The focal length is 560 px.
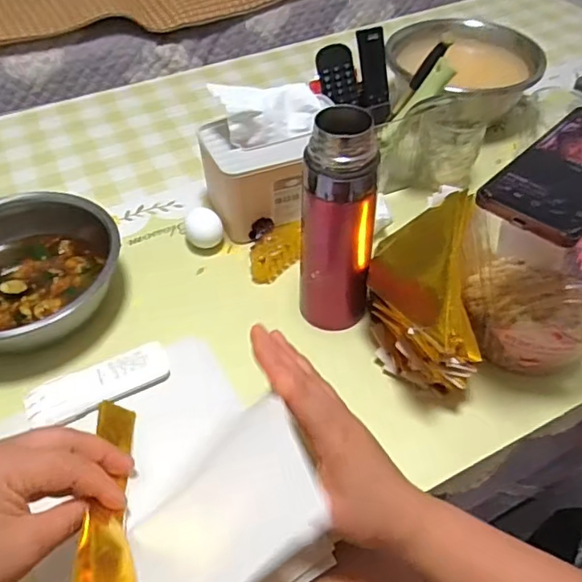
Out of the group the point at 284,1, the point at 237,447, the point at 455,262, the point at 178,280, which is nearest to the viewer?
the point at 237,447

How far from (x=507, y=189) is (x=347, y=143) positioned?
0.401 feet

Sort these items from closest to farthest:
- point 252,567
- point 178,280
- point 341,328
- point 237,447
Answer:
point 252,567 < point 237,447 < point 341,328 < point 178,280

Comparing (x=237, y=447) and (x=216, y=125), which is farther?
(x=216, y=125)

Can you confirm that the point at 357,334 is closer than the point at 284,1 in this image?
Yes

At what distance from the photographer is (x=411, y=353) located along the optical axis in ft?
1.608

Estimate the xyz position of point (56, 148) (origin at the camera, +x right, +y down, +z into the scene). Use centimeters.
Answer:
(-32.9, -20.0, 78.6)

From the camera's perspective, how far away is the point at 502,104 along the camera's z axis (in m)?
0.760

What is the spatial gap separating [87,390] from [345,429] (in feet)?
0.855

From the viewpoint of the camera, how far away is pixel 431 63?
25.04 inches

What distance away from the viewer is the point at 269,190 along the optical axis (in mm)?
611

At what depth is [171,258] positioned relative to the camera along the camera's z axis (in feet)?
2.104

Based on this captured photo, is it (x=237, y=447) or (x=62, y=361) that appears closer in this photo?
(x=237, y=447)

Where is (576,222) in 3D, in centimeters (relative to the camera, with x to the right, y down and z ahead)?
(18.8, -4.5, 36.8)

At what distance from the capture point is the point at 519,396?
1.649ft

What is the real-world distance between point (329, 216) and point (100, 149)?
454 millimetres

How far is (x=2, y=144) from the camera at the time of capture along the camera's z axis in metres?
0.782

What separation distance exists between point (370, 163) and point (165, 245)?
0.985ft

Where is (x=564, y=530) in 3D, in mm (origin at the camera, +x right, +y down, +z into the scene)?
(387, 339, 791)

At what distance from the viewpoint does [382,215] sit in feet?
2.113

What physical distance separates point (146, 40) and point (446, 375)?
1148 millimetres

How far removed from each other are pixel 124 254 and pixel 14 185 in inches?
8.49

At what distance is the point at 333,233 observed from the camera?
1.623 ft
